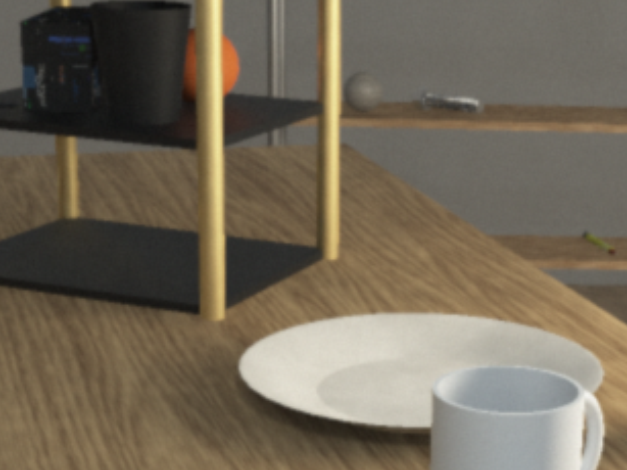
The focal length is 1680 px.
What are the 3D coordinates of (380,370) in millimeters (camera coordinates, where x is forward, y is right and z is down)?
(1277, 51, 103)

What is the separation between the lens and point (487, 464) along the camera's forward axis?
91.2cm

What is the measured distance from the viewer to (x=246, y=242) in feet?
5.401

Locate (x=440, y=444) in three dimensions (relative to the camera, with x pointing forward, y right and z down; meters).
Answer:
(0.934, 0.071, 0.117)

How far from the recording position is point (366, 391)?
123.0 cm

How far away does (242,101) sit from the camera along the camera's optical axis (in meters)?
1.591

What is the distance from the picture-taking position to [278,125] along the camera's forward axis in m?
1.503

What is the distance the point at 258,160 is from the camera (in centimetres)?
208.4

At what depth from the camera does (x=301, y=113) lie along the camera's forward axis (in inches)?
60.69

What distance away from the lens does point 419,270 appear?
1.580 m

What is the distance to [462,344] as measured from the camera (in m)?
1.319
